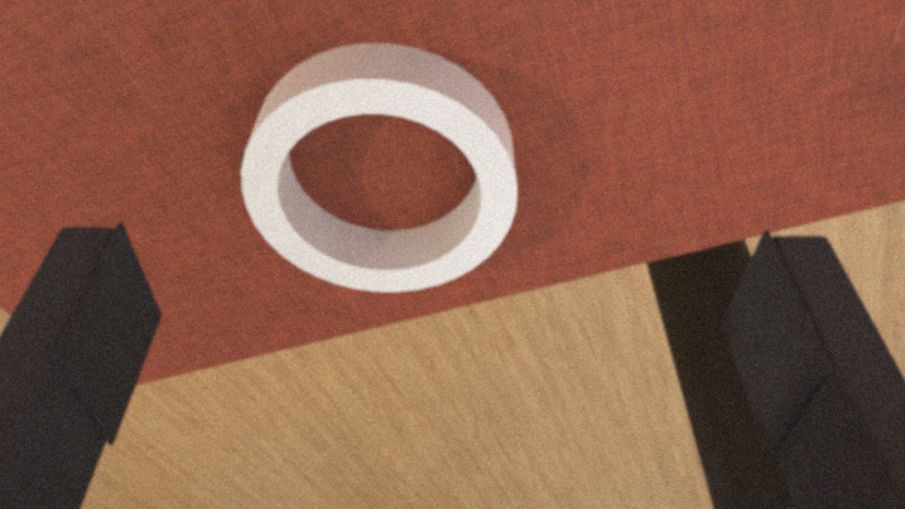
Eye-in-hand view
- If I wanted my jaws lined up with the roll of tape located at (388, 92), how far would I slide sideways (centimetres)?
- Left by 1.8 centimetres.
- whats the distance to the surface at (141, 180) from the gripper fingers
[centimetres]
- 21.0 centimetres.
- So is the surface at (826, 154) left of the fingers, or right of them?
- Right.
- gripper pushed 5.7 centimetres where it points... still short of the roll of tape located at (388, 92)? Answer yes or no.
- Yes.
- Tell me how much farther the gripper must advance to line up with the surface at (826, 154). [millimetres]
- 138 millimetres.
